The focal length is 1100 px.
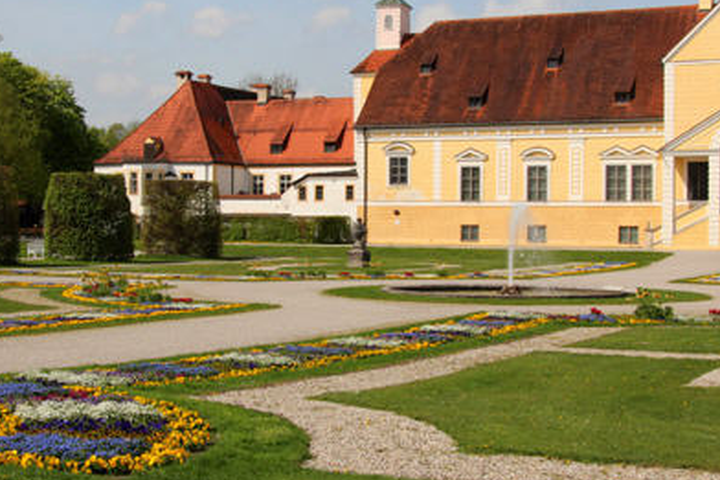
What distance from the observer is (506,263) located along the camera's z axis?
3899cm

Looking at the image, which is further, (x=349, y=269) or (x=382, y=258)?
(x=382, y=258)

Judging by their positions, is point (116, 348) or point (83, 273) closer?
point (116, 348)

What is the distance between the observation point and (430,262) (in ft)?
132

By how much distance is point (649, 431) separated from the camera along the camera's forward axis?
10.4m

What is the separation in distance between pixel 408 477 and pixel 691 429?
3.31 metres

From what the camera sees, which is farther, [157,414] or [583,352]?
[583,352]

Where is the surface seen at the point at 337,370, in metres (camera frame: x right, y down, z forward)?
(-0.29, 1.67, 14.19)

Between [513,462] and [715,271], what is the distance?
90.9ft

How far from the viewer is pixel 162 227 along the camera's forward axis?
1724 inches

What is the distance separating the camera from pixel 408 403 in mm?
11809

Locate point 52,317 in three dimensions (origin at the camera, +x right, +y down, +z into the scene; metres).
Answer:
(-5.60, 1.40, 20.14)

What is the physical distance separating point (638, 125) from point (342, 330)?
37.7 m

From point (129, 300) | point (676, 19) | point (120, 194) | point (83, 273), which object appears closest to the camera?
point (129, 300)

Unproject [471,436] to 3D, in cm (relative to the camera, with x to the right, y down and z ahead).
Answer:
(101, 178, 1006)

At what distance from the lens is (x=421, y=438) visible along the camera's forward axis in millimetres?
10012

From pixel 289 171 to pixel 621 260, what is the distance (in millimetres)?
35149

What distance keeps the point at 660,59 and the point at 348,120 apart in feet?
80.7

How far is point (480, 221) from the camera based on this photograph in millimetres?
56756

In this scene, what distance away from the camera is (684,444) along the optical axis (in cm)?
975

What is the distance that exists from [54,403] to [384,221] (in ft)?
159

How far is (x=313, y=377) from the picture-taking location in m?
13.6

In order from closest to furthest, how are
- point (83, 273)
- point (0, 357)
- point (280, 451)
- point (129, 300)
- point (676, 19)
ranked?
point (280, 451) → point (0, 357) → point (129, 300) → point (83, 273) → point (676, 19)
